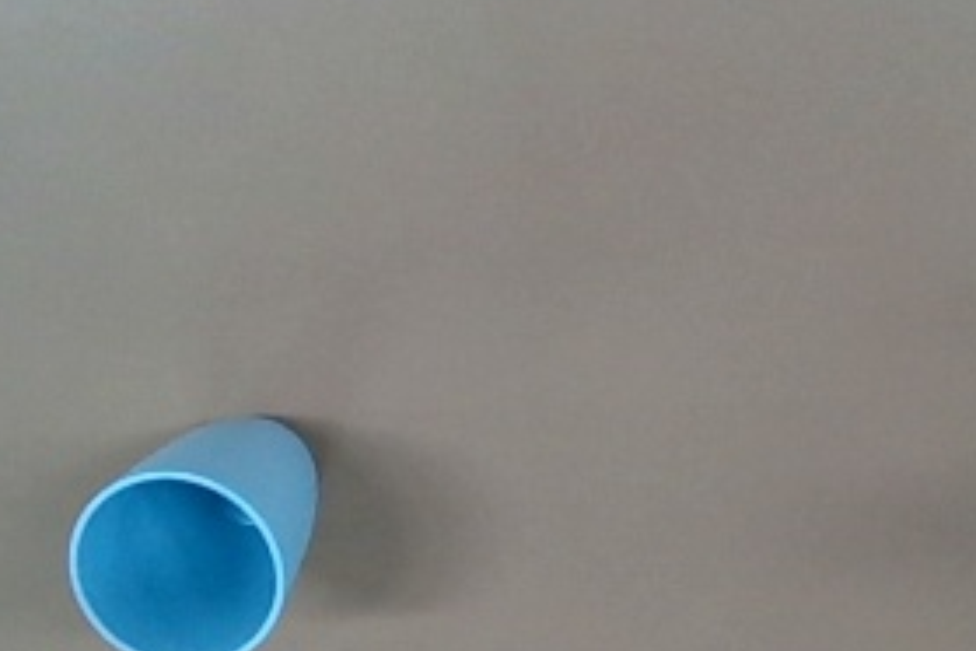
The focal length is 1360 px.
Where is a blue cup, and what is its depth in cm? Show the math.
Pixel: (190, 547)
Opposite edges: (108, 640), (303, 444)
Size in the image = sqrt((303 - 108)^2 + (640 - 444)^2) = 276 px
Physical size: about 10.9 cm
Depth = focal length * physical size / size in the image = 1360 * 10.9 / 276 = 53.7 cm
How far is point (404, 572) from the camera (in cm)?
59.4
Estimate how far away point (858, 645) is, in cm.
59.8
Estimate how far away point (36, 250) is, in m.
0.56
